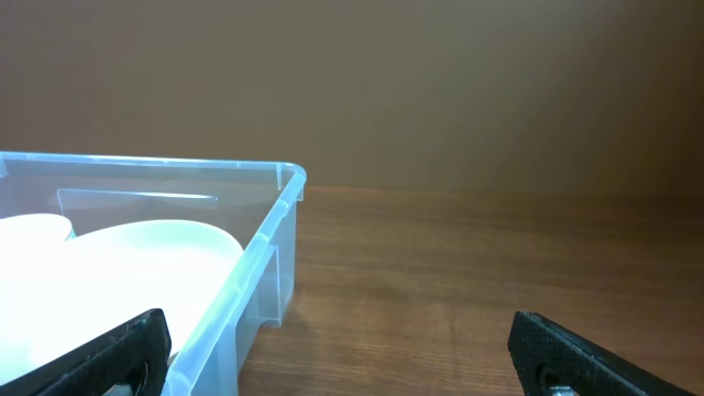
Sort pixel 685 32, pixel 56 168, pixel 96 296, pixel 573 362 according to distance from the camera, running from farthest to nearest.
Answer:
pixel 685 32 > pixel 56 168 > pixel 96 296 > pixel 573 362

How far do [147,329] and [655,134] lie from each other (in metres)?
0.72

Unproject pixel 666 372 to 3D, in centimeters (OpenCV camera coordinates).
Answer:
(26.5, 14.7, 29.7)

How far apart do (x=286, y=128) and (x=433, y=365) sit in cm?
44.0

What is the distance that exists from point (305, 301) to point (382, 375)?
11.7 centimetres

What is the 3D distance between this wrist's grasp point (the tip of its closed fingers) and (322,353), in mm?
249

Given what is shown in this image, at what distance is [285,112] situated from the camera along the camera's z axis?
23.53 inches

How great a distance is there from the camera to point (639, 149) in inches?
22.33

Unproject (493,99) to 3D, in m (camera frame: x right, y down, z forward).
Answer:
(0.226, -0.152, 0.556)

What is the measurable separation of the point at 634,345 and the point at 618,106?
0.39 metres

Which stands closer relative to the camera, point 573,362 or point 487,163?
point 573,362

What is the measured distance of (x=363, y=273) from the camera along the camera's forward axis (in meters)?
0.42

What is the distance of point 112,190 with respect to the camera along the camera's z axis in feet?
1.26

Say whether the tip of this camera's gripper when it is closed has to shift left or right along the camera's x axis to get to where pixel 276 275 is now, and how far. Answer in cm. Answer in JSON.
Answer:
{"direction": "left", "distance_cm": 6.4}

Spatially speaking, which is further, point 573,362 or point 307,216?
point 307,216

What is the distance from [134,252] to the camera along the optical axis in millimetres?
332

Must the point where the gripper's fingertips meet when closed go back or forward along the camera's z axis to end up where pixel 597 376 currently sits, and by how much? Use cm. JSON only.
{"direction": "back", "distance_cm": 3.0}

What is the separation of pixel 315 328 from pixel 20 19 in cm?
68.4

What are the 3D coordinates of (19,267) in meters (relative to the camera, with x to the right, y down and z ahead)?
(-0.288, 0.062, 0.308)

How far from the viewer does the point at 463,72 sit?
1.782 feet

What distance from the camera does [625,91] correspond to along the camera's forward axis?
1.750 ft

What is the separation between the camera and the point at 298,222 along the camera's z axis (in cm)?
53.6

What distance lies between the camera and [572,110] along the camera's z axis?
0.55 meters

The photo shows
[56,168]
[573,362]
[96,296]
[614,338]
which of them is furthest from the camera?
[56,168]

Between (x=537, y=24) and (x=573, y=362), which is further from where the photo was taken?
(x=537, y=24)

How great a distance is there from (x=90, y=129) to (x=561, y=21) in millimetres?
796

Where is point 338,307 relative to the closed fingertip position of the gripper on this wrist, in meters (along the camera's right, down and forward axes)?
(-0.011, 0.081, 0.278)
